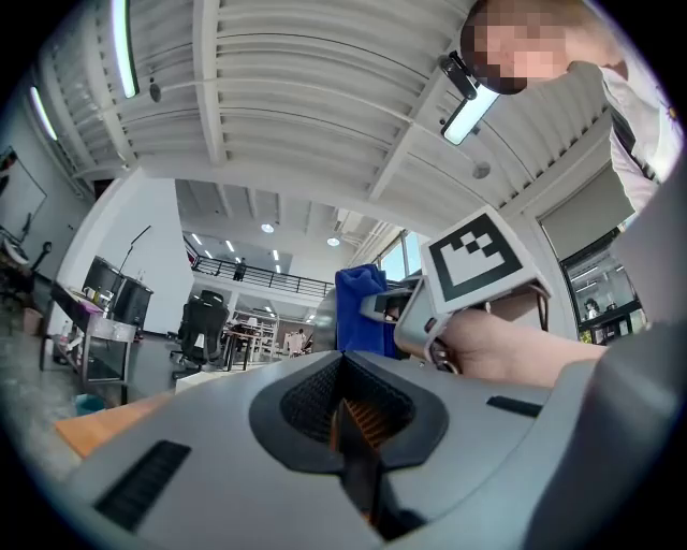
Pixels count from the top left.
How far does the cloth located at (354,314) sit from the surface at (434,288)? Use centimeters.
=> Around 12.1 centimeters.
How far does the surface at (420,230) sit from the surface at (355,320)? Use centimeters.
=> Around 240.7 centimeters.
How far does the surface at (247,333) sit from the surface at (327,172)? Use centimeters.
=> Around 325.1 centimeters.
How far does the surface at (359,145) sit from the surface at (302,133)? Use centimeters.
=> Around 62.3 centimeters.
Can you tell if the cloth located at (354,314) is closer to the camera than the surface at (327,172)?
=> Yes.
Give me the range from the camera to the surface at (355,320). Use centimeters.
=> About 20.4 centimeters from the camera.
